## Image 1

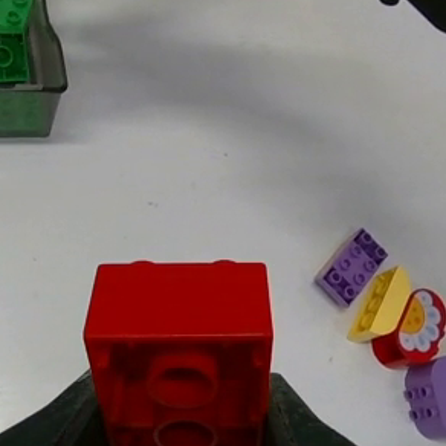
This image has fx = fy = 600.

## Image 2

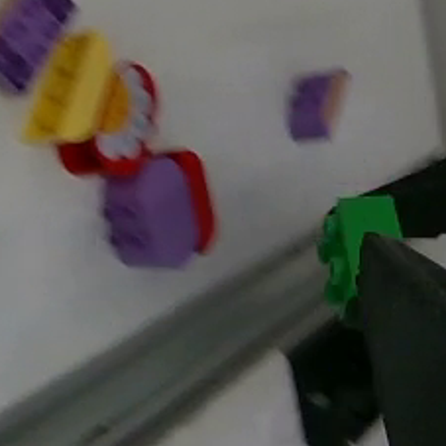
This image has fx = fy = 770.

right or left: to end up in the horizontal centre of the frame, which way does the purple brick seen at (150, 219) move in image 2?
right
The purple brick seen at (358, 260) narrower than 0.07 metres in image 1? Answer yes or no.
Yes
